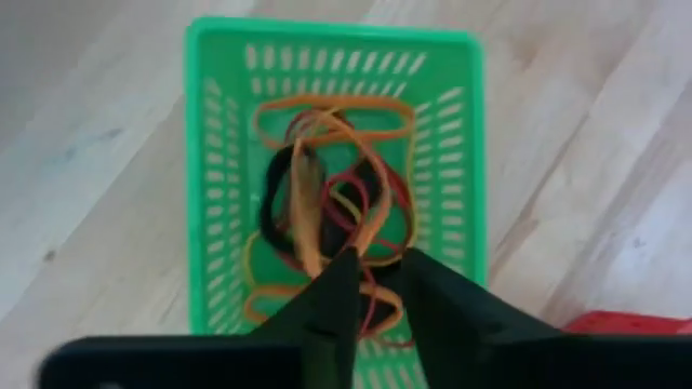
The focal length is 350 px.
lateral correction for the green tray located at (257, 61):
4.8 cm left
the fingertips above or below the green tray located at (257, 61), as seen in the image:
below
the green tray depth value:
14.3 cm
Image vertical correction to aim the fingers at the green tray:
up
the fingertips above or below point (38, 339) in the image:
above
